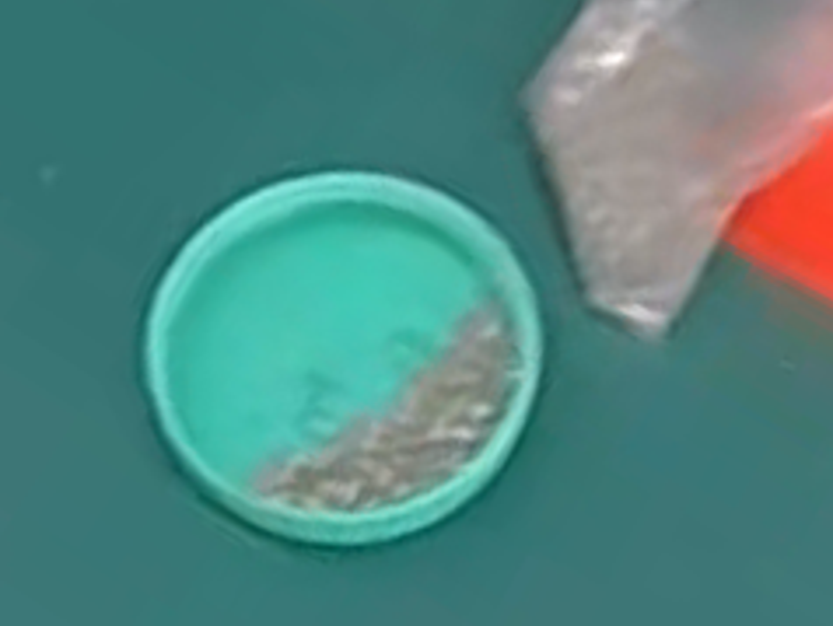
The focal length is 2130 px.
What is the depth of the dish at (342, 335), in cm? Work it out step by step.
Edge pixels: (142, 357), (544, 357)
Actual span ≈ 7.1 cm
Span in pixels = 544 - 142 = 402 px
Depth = focal length × actual span / span in pixels = 2130 × 7.1 / 402 = 37.6 cm
